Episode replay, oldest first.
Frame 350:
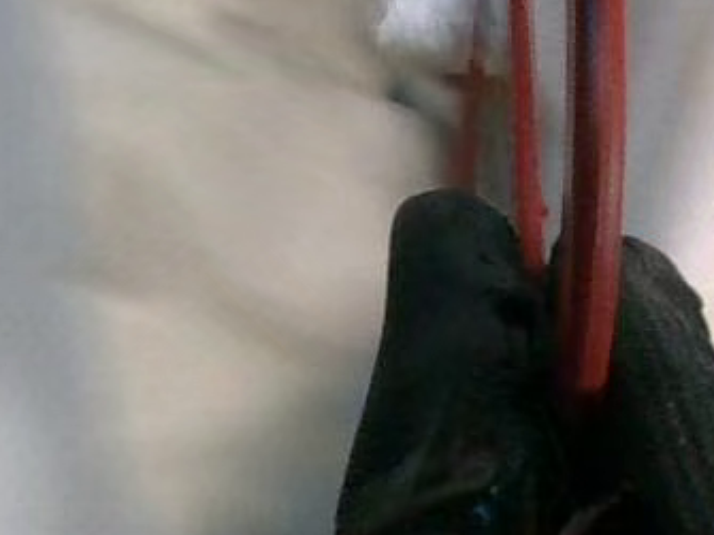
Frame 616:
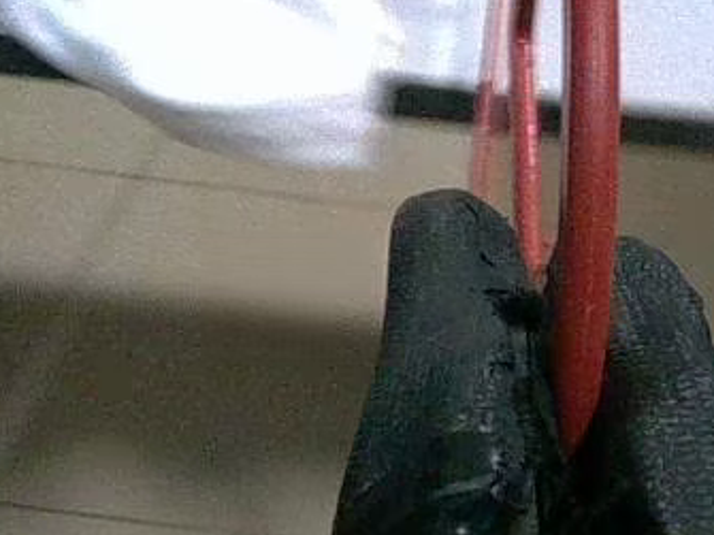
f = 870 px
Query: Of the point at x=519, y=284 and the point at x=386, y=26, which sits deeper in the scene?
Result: point at x=386, y=26
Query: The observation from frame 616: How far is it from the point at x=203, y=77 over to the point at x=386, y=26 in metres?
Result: 0.064
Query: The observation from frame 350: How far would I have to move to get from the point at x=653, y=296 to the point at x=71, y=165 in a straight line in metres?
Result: 0.174
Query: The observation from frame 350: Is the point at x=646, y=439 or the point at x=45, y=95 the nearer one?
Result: point at x=646, y=439
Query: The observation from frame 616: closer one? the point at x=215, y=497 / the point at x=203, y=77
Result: point at x=203, y=77
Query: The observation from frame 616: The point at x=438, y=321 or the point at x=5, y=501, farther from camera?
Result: point at x=5, y=501
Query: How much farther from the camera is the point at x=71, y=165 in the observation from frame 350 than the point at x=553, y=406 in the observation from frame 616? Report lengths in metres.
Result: 0.152
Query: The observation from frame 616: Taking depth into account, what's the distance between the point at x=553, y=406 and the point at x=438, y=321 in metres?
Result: 0.011
